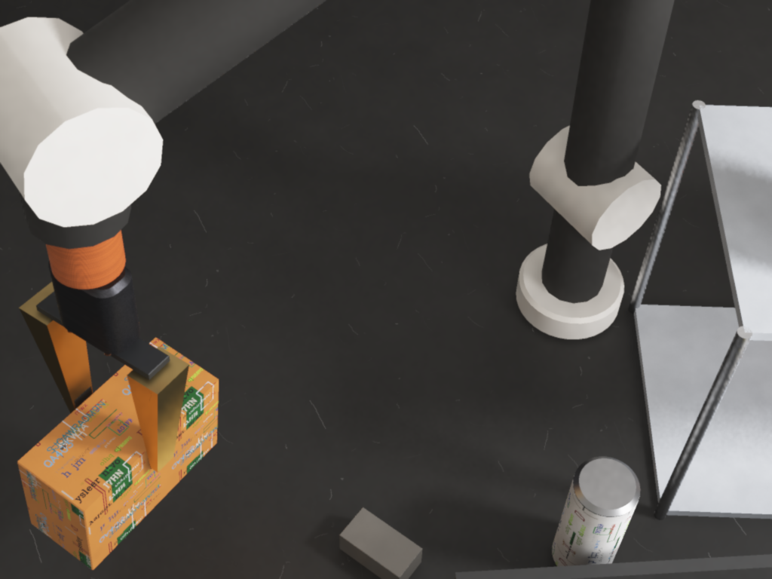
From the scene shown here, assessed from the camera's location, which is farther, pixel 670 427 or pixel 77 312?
pixel 670 427

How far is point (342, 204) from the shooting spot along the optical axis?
1234 mm

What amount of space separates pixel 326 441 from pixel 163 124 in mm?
470

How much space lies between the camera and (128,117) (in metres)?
0.595

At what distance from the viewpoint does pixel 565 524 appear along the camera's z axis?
92.0cm

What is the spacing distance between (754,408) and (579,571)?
0.939 feet

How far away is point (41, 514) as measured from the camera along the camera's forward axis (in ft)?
2.735

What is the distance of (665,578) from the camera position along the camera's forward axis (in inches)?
35.64

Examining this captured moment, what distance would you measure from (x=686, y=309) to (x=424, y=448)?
314 millimetres

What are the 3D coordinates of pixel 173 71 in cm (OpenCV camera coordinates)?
(-11.6, -11.9, 60.8)

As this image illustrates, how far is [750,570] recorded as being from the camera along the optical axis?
90.3 cm

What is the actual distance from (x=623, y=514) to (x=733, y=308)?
0.359 meters

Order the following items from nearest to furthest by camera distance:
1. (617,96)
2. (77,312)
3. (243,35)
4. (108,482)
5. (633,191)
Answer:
(243,35), (77,312), (108,482), (617,96), (633,191)

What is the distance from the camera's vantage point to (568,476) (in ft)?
3.387

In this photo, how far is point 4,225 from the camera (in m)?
1.208

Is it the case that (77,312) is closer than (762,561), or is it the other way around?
(77,312)

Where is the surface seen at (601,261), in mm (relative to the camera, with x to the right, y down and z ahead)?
(207, -27, 1068)
